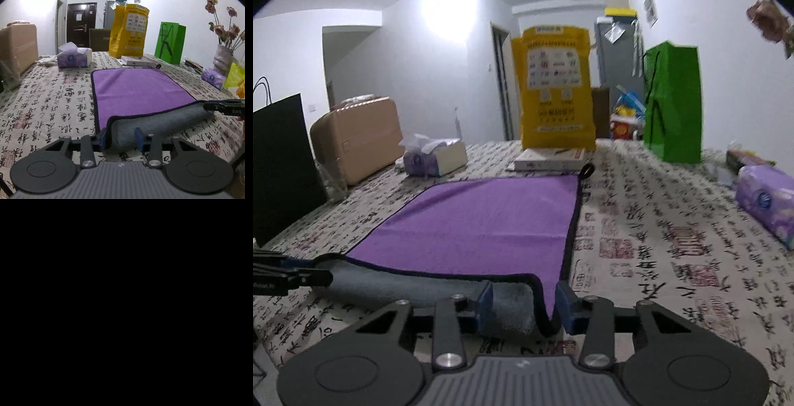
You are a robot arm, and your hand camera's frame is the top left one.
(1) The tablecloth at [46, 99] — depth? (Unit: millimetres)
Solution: 235
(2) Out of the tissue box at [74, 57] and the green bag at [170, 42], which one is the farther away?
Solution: green bag
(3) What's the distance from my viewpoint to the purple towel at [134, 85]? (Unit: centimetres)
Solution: 32.0
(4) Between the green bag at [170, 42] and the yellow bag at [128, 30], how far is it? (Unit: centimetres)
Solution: 28.4
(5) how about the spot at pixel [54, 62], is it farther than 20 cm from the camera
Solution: Yes.
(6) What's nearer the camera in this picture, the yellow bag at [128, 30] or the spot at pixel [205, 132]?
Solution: spot at pixel [205, 132]
